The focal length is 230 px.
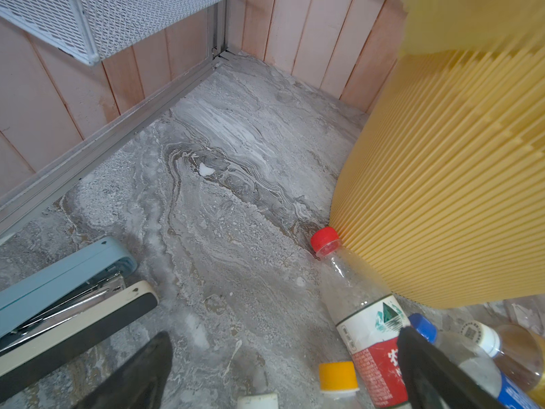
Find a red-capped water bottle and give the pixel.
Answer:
(371, 326)

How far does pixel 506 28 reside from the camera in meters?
0.097

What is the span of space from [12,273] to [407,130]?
342 millimetres

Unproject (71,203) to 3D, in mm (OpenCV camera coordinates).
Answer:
(-209, -1, 252)

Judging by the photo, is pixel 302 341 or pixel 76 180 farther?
pixel 76 180

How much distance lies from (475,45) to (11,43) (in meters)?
0.381

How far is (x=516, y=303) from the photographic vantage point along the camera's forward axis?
0.296 meters

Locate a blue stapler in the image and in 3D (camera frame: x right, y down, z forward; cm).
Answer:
[45,294], at (-16.7, 6.2, 17.7)

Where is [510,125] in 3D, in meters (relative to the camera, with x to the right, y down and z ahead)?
(0.119, -0.037, 0.110)

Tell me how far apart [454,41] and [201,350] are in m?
0.270

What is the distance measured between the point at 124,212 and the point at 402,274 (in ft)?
1.000

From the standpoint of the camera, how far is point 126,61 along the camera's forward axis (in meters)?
0.359

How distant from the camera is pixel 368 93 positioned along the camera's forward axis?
19.07 inches

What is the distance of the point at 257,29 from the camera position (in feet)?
1.582

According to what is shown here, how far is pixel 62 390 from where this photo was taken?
17.6 centimetres

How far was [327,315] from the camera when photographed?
9.55 inches

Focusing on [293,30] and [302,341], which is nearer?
[302,341]

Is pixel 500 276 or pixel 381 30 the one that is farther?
pixel 381 30

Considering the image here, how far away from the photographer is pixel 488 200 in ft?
0.447
